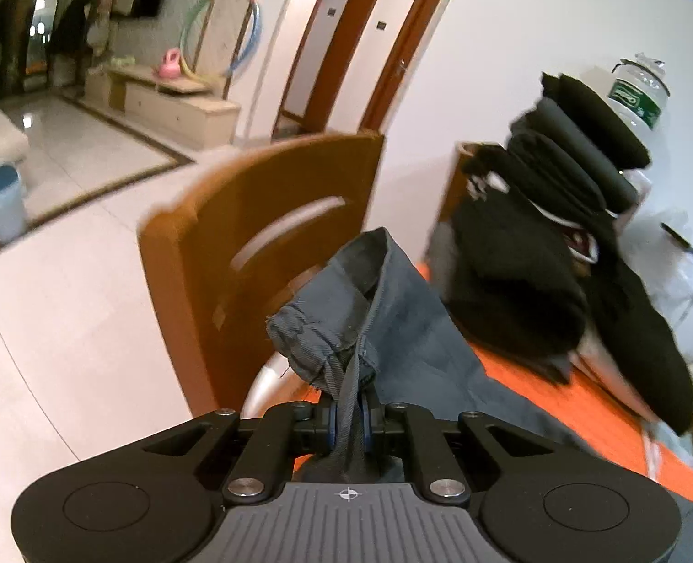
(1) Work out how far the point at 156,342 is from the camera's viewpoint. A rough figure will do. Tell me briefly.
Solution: Roughly 1066 mm.
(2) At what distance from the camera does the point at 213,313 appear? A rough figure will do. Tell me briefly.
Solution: The point at 213,313 sits about 254 mm away.
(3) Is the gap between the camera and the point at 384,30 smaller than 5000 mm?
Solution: Yes.
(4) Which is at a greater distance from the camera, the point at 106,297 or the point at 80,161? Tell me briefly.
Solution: Farther: the point at 80,161
